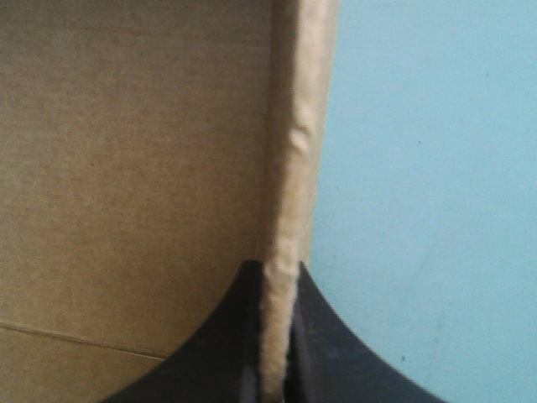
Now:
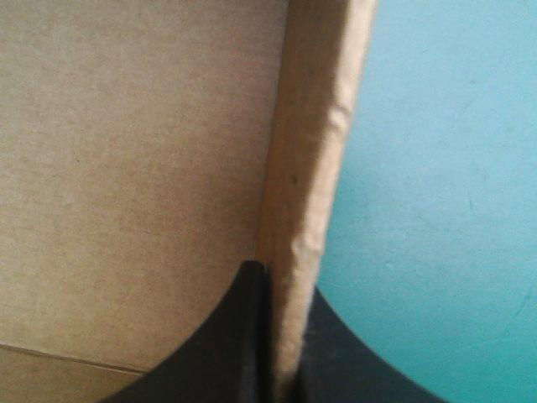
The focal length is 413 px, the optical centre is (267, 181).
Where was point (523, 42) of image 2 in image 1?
[352, 208]
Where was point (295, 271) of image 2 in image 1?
moved
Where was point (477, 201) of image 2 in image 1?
[332, 299]
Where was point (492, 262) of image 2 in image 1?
hidden
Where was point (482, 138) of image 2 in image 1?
[333, 260]
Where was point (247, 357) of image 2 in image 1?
on the gripper
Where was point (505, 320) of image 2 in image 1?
hidden
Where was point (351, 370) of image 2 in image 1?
on the gripper
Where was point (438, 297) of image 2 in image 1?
hidden
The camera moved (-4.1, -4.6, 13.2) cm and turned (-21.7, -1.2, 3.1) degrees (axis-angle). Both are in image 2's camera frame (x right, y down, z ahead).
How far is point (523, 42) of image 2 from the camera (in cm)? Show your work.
Match in image 1: (352, 208)
Lens distortion: small
Without the rotation = (352, 208) rotated by (21.7, 1.2, -3.1) degrees = (363, 42)
Disparity in x = 363 − 523 = -160 px
Pixels from centre = 363 − 267 = 96 px
Depth = (focal length × move right − pixels from centre × move ahead) ÷ disparity = (413 × (-4.1) − 96 × 13.2) ÷ (-160) = (-1693.3 − 1267.2) ÷ (-160) = -2960.5 ÷ (-160) = 18.5 cm
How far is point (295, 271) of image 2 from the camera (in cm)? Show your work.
Match in image 1: it moved, so can't triangulate
Depth by eye ≈ 8.1 cm
